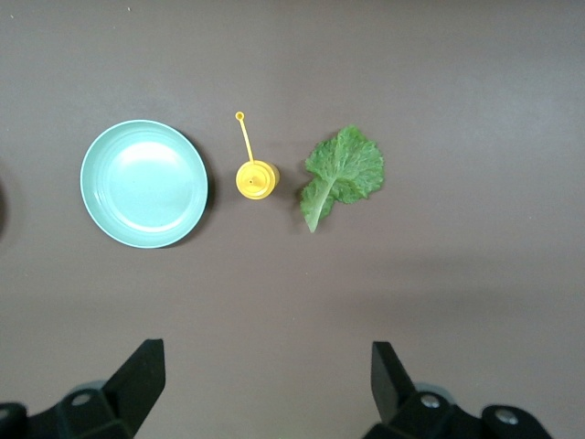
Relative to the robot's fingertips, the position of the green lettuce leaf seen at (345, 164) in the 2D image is higher.
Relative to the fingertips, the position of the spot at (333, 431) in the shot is lower.
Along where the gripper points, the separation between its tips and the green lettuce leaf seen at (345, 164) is 397 mm.
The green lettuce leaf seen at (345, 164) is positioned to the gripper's right.
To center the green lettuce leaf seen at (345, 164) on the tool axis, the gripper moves 93 mm to the right and 102 mm up.
